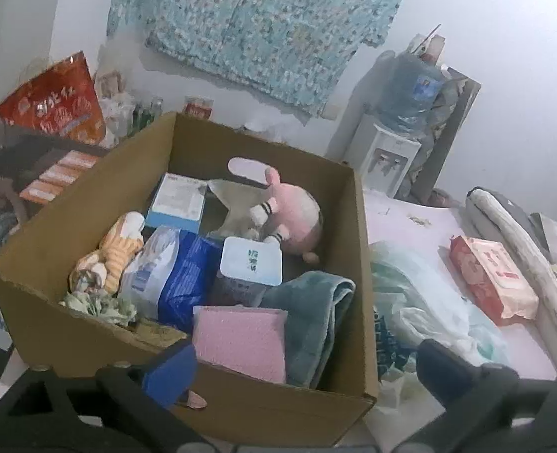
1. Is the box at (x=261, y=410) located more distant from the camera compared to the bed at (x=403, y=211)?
No.
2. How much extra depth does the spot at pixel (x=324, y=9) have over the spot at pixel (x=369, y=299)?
53.7 inches.
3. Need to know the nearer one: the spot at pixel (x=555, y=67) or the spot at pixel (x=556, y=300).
The spot at pixel (x=556, y=300).
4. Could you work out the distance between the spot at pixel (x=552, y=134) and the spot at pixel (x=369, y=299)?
100.0 inches.
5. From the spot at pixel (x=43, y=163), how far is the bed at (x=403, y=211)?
29.8 inches.
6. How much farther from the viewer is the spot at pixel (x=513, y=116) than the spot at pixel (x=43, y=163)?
51.6 inches.
